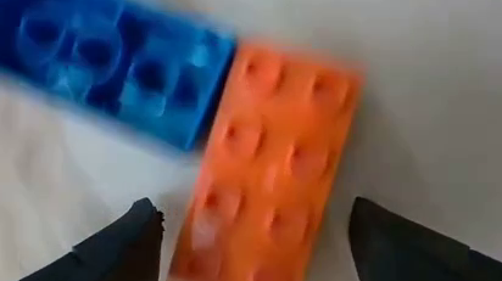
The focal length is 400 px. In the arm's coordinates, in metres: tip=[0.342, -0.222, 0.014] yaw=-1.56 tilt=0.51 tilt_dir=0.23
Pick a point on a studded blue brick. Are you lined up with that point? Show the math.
Studded blue brick: at (129, 61)
Going straight down, the gripper lands at: (254, 220)
Offset right in the picture ≈ -0.030 m
Offset up in the picture ≈ 0.039 m
Picture right, in the arm's axes = (cos(yaw), sin(yaw)) = (cos(-1.56), sin(-1.56)) = (0.011, -1.000)
Picture up, in the arm's axes = (-sin(yaw), cos(yaw)) = (1.000, 0.011)
Move = offset right × picture right + offset up × picture up = -0.030 × (0.011, -1.000) + 0.039 × (1.000, 0.011) = (0.039, 0.030) m
Goal = tip + move = (0.342, -0.222) + (0.039, 0.030) = (0.381, -0.192) m
Distance to move = √(0.039² + 0.030²) = 0.049 m
Lined up (within 0.02 m)? 0.049 ≥ 0.02, so no
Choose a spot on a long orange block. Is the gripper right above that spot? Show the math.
Long orange block: at (280, 129)
Going straight down, the gripper lands at: (254, 220)
Offset right in the picture ≈ 0.007 m
Offset up in the picture ≈ 0.021 m
Picture right, in the arm's axes = (cos(yaw), sin(yaw)) = (cos(-1.56), sin(-1.56)) = (0.011, -1.000)
Picture up, in the arm's axes = (-sin(yaw), cos(yaw)) = (1.000, 0.011)
Move = offset right × picture right + offset up × picture up = 0.007 × (0.011, -1.000) + 0.021 × (1.000, 0.011) = (0.021, -0.007) m
Goal = tip + move = (0.342, -0.222) + (0.021, -0.007) = (0.363, -0.229) m
Distance to move = √(0.021² + (-0.007)²) = 0.022 m
Lined up (within 0.02 m)? 0.022 ≥ 0.02, so no
